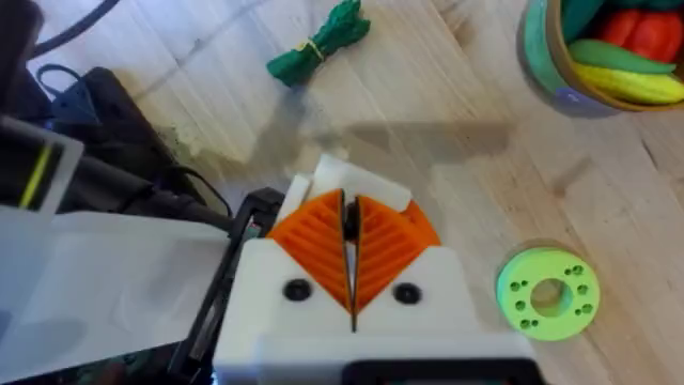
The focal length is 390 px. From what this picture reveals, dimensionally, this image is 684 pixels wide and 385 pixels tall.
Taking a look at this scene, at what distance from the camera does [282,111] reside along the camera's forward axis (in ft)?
1.238

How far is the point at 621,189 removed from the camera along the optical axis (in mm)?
363

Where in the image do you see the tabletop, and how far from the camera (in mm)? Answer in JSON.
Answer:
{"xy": [460, 160], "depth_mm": 371}

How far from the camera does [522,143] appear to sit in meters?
0.364

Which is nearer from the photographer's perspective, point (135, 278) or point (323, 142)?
point (135, 278)

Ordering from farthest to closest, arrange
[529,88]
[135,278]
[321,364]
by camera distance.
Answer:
[529,88]
[135,278]
[321,364]

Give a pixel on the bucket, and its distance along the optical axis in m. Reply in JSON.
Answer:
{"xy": [556, 74], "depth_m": 0.286}

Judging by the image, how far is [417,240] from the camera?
0.479ft

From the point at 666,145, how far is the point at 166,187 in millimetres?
467

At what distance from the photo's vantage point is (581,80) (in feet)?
0.852

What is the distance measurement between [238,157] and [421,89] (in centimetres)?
18.8

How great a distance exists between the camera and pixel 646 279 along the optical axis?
37.3 centimetres

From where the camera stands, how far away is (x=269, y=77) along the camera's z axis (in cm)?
37.4

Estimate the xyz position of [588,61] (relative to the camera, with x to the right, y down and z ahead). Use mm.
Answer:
(172, -89, 277)

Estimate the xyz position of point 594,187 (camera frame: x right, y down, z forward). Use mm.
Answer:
(232, 1, 365)

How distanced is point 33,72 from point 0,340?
0.372m

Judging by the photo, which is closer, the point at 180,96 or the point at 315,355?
the point at 315,355

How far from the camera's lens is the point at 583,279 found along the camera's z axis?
358 mm

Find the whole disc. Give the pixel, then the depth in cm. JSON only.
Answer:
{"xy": [547, 294], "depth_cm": 38.1}

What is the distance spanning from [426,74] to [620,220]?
0.750 ft
